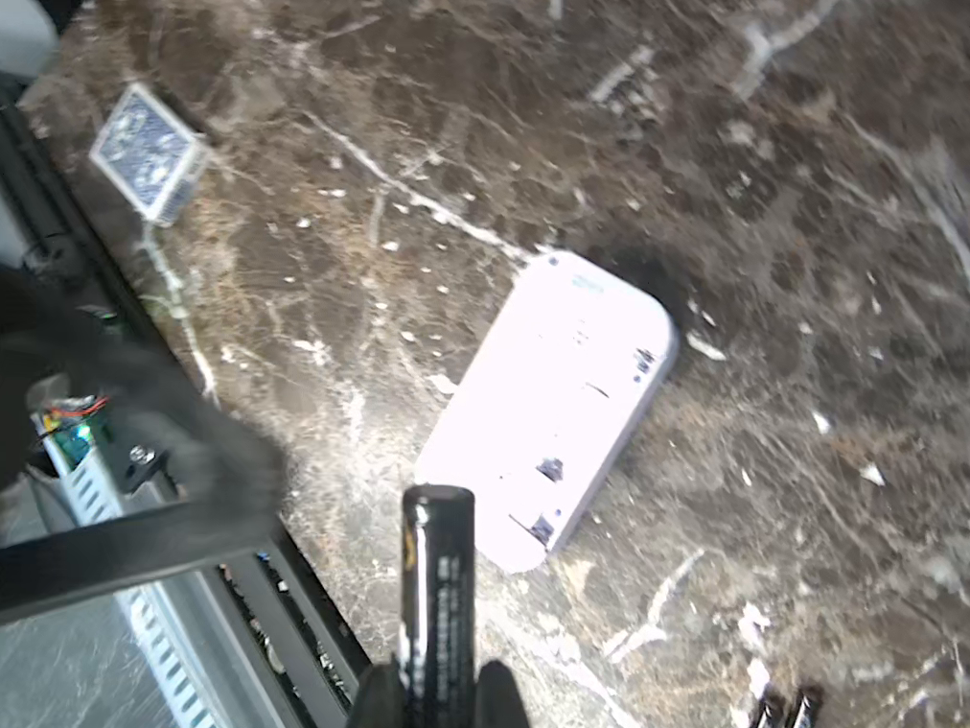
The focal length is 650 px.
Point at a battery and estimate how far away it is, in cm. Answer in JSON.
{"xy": [435, 592], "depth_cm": 8.5}
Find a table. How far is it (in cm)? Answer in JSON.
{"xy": [810, 85], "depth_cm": 31.6}
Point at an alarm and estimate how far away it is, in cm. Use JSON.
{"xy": [551, 403], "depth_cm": 30.2}
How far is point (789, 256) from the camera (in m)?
0.310
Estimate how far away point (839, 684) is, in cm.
28.1
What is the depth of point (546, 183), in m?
0.366
